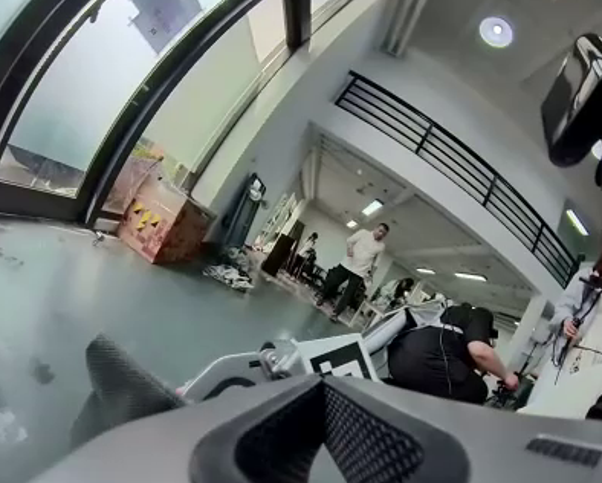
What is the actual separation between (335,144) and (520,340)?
4924mm

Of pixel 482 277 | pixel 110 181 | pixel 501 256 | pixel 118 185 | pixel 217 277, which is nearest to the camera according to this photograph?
pixel 110 181

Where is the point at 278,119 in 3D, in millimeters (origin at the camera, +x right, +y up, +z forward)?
(-247, 1302, 2371)

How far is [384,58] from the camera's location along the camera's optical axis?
3.454 m

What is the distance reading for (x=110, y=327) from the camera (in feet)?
2.163

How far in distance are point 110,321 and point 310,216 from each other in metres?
6.166

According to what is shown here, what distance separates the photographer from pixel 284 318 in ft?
6.833

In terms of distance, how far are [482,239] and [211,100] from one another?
4.095 metres

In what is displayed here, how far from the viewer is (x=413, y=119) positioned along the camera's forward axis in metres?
3.343

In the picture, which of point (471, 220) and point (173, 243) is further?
point (471, 220)

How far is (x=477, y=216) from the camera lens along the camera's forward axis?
3138mm

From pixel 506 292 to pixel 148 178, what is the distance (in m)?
7.064

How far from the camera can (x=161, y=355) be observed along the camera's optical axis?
71.0 cm

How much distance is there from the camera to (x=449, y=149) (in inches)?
131.26

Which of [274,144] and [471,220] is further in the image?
[471,220]

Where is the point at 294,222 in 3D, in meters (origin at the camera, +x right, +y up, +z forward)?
(-0.199, 0.548, 6.601)

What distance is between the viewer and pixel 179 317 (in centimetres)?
103.9

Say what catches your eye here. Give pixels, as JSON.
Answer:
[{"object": "dust bag", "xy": [124, 378]}]
